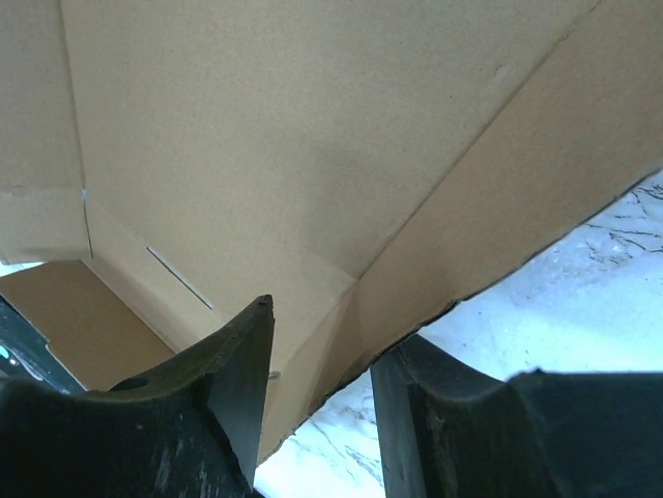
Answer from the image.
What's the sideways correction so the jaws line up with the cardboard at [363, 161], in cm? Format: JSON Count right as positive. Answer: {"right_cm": 1.8}
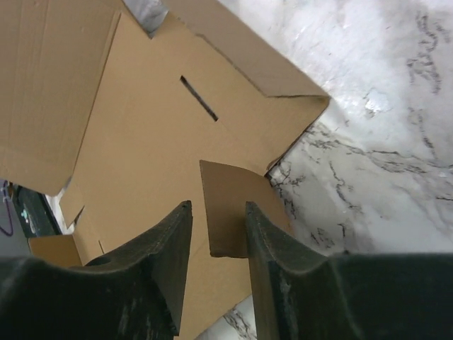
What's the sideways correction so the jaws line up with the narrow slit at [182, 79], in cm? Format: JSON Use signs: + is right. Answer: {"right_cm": -3.6}
